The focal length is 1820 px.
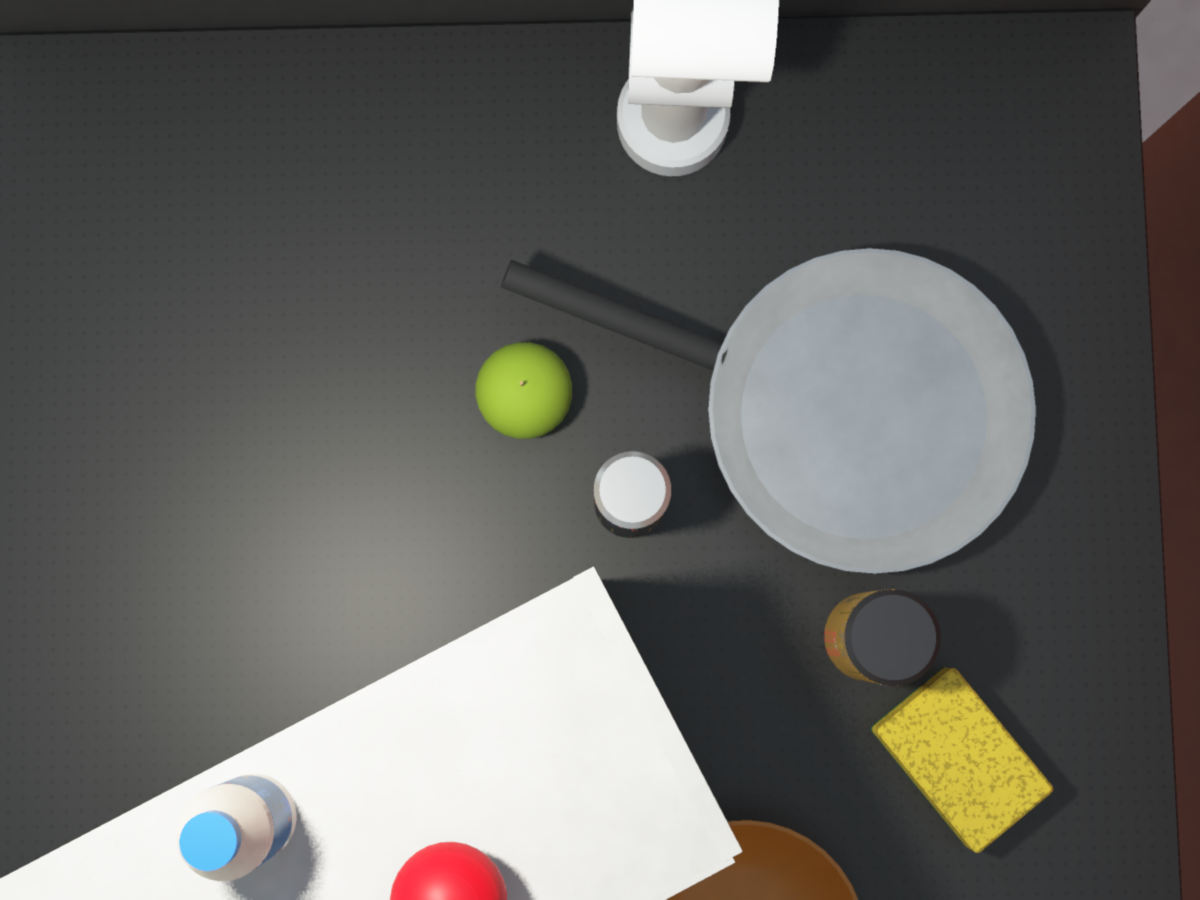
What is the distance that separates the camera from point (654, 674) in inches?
53.52

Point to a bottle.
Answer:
[235, 826]

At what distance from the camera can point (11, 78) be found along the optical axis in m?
1.405

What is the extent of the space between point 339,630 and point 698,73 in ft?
1.987

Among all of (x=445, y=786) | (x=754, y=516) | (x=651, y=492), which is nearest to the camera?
(x=445, y=786)

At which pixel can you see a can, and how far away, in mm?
(883, 637), 1241 mm

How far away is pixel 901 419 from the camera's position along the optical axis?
137.4 cm

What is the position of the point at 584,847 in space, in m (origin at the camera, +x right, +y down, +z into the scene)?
(-0.009, 0.234, 1.070)

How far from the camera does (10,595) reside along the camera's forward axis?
1365 mm

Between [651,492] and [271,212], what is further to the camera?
[271,212]

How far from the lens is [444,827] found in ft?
3.513

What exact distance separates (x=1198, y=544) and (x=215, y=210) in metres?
0.949

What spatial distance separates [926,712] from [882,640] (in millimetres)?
108

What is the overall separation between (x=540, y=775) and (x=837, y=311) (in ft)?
1.574

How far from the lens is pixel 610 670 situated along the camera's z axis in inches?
42.51

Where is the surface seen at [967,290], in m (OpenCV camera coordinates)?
(0.272, -0.118, 1.346)

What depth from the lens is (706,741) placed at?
1354 millimetres

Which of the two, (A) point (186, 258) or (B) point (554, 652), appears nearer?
(B) point (554, 652)

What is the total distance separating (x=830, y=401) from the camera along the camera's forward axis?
1.375m
